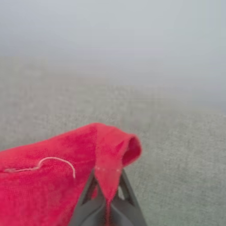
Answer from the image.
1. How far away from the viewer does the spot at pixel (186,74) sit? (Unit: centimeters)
Maybe 32.8 centimeters.
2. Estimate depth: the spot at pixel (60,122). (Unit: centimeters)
Its depth is about 20.2 centimeters.
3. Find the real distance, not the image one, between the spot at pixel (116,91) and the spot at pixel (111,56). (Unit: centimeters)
The distance is about 12.3 centimeters.
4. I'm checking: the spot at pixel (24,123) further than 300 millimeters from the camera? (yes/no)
no
